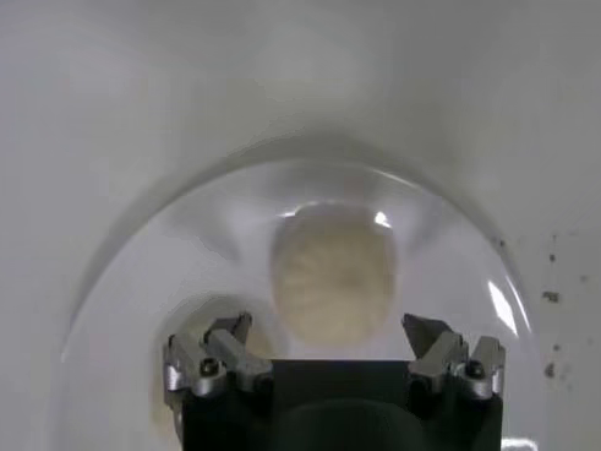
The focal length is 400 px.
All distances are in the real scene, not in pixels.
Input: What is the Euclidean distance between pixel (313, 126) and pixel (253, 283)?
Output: 11.8 cm.
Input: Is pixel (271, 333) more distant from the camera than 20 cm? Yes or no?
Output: Yes.
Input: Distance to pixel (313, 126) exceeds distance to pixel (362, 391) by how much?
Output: 14.2 cm.
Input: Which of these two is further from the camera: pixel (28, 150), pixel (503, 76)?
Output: Pixel (503, 76).
